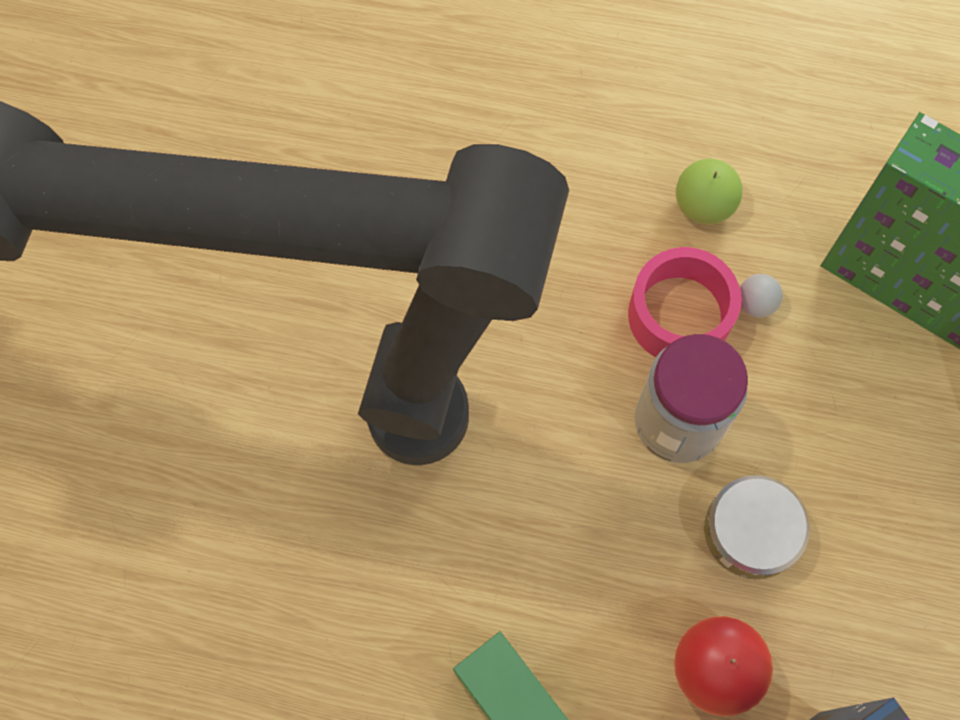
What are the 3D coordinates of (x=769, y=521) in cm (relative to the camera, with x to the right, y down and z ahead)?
(24.4, 13.6, 101.9)

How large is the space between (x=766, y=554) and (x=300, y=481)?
407mm

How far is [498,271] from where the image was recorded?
0.638 meters

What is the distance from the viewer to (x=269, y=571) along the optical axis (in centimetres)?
104.5

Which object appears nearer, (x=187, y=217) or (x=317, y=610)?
(x=187, y=217)

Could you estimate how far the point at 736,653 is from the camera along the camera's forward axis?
94.8 cm

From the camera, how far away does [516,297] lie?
0.657 meters

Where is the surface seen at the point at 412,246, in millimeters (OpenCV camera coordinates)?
(-37, -62, 665)

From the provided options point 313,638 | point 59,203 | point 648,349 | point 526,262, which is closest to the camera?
point 526,262

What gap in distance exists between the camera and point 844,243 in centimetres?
107.3

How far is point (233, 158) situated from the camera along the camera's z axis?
117.6 cm

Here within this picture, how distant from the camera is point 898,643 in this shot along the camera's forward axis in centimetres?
101.9

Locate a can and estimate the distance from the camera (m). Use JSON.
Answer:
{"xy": [756, 527], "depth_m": 1.018}

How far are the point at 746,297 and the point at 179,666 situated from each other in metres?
0.590

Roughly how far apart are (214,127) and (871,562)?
73.6 cm

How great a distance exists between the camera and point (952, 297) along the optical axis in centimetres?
104.0

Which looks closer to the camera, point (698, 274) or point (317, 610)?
point (317, 610)

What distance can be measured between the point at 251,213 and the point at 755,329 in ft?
1.906
